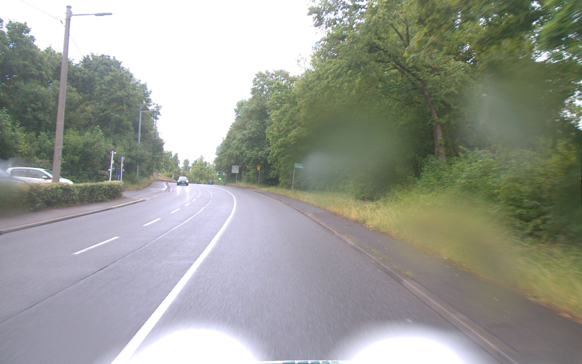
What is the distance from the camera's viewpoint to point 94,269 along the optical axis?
26.8 ft

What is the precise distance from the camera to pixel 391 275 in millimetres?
8055

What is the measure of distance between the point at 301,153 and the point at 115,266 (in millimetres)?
43163

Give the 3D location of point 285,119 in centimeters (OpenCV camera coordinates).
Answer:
(-104, -562, 4810)

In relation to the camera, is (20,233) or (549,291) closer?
(549,291)

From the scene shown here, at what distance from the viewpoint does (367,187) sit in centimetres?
2660

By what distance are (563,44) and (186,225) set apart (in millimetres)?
12512

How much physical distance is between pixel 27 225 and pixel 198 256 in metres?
7.74

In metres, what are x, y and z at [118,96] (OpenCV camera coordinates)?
(-18.07, -8.04, 49.82)

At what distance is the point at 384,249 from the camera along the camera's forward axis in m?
10.3

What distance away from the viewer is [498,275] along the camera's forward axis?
7.39 metres

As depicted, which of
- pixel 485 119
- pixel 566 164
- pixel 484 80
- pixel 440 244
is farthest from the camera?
pixel 485 119

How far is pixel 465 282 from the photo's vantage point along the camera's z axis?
23.0 feet

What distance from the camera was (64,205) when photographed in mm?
21248

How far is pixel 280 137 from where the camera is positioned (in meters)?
49.5

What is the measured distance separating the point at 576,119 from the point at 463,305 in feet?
29.3

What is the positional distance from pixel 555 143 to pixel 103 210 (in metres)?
18.2

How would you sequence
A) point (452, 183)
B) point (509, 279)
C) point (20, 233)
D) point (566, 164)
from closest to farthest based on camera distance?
point (509, 279)
point (566, 164)
point (20, 233)
point (452, 183)

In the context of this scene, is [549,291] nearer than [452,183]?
Yes

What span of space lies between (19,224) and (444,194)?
1480cm

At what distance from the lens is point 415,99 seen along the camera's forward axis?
23961mm

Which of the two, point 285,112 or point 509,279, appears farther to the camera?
point 285,112

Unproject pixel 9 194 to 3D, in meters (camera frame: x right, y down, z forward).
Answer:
(-9.34, 0.50, 15.99)
